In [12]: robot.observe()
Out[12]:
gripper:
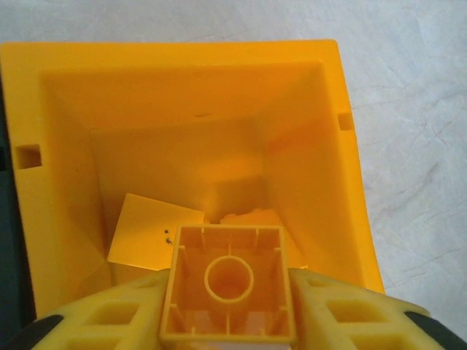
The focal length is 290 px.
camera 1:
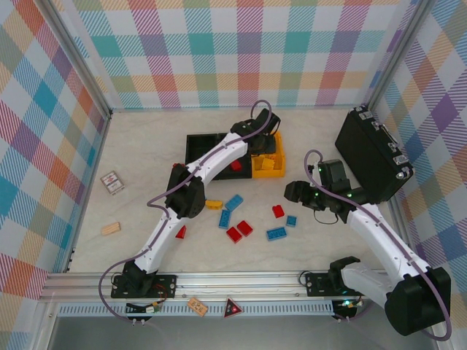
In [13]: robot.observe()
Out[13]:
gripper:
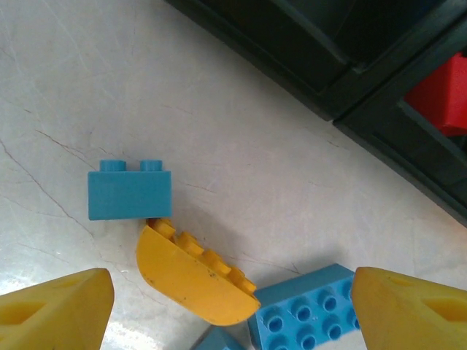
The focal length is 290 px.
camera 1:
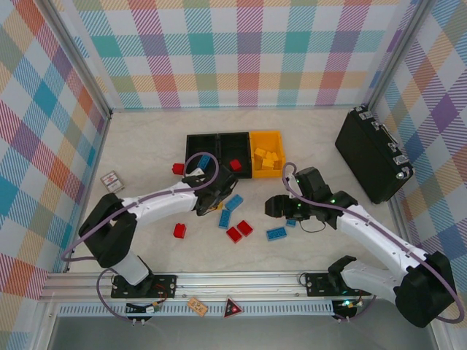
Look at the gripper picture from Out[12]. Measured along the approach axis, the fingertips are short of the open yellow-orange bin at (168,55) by 4cm.
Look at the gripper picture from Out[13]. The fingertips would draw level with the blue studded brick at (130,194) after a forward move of 3cm.
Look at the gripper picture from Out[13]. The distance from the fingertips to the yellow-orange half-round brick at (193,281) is 3cm.
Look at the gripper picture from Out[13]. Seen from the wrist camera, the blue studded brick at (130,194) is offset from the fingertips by 4cm to the left.
